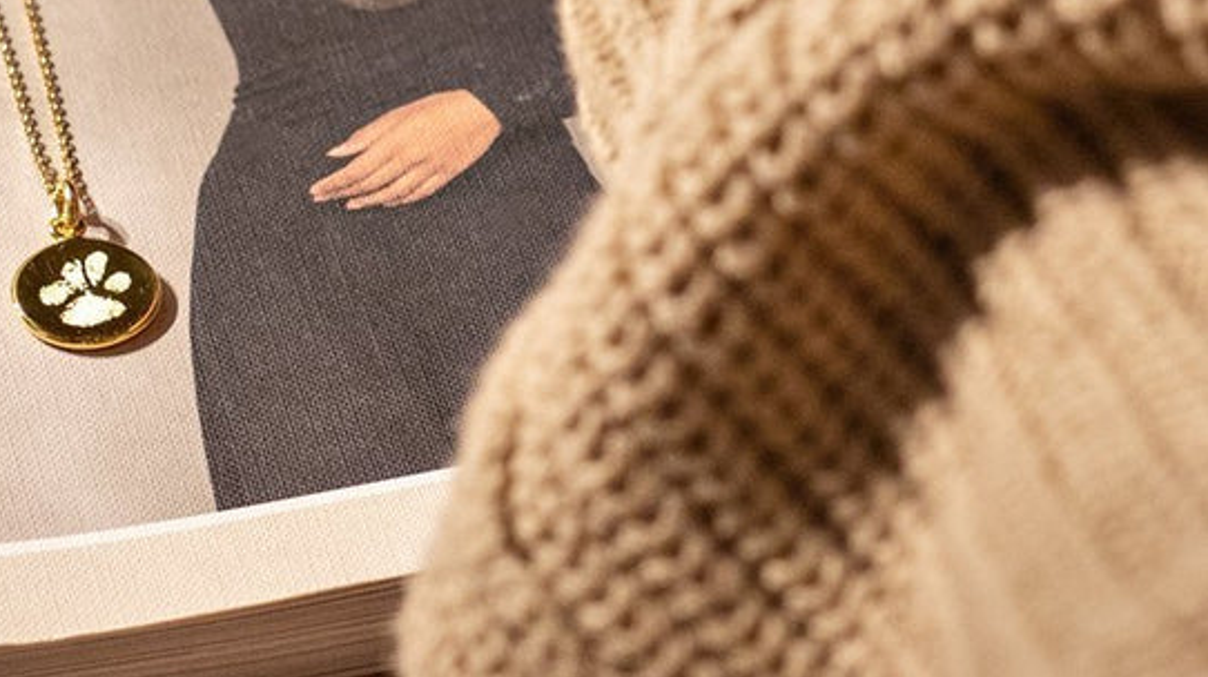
**Question:** So how far away from us is the engraved gold disc pendant at <88, 292> in this picture, in millimeters?
**Answer:** roughly 562mm

**Question:** the depth at the spot at pixel <183, 279>, in millimeters?
**Answer:** roughly 567mm

**Question:** Distance from camera to the spot at pixel <689, 248>: does it exceed 310mm? Answer yes or no.
**Answer:** yes

